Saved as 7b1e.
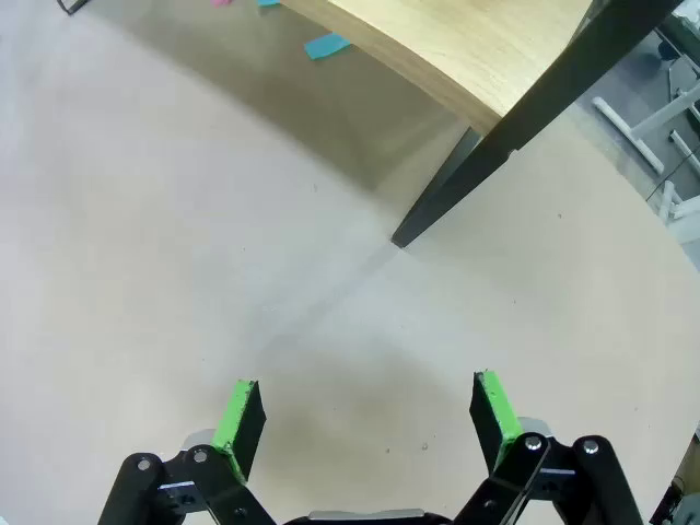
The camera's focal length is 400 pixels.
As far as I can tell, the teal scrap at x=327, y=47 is 0.288 meters from the camera.
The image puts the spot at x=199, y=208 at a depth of 0.256 meters.
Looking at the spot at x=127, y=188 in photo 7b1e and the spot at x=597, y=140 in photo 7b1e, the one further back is the spot at x=597, y=140 in photo 7b1e.
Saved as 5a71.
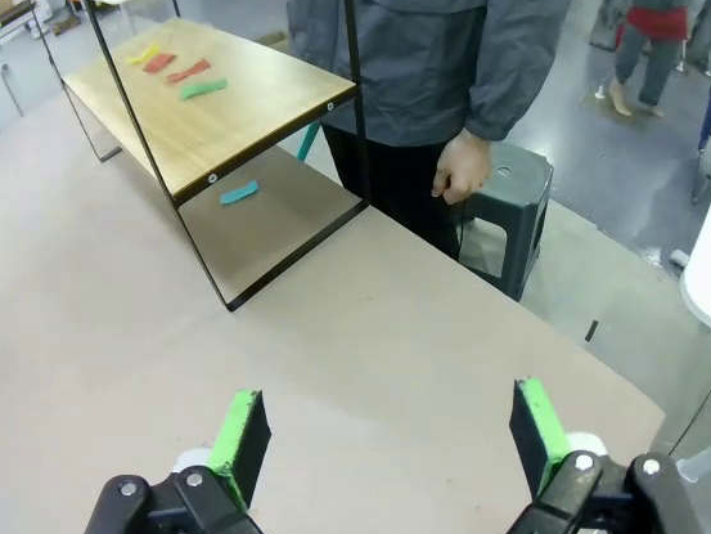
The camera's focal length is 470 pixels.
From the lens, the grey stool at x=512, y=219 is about 1.216 meters away.
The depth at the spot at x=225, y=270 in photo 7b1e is 0.252 meters.
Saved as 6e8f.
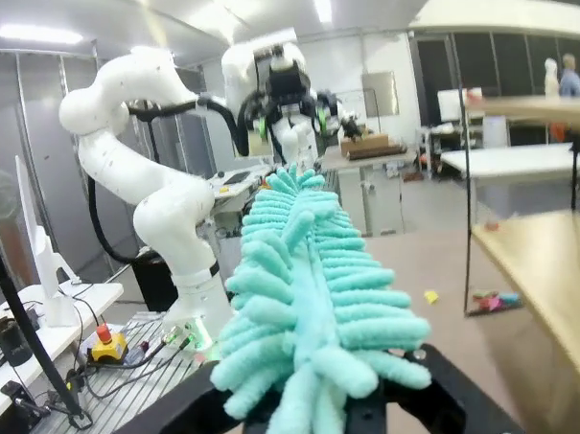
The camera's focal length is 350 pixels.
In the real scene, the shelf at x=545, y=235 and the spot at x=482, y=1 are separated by 6.866 meters, point to point.
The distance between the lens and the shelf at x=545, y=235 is 0.385 meters.
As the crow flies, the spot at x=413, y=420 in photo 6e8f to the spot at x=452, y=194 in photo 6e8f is 4.200 meters.
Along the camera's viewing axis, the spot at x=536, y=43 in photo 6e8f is 5.113 meters out.
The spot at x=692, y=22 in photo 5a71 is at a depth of 2.114 meters.
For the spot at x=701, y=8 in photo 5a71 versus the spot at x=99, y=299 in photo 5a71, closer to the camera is the spot at x=99, y=299 in photo 5a71.
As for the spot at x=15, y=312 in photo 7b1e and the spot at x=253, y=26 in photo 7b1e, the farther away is the spot at x=253, y=26 in photo 7b1e.
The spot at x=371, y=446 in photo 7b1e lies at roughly 0.247 meters from the camera.
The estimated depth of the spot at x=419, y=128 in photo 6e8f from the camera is 6.070 meters.
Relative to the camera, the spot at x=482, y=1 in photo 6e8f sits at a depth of 4.849 meters.
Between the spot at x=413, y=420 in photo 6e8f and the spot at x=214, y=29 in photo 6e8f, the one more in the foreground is the spot at x=413, y=420 in photo 6e8f.
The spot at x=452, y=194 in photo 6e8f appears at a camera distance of 4.055 meters.
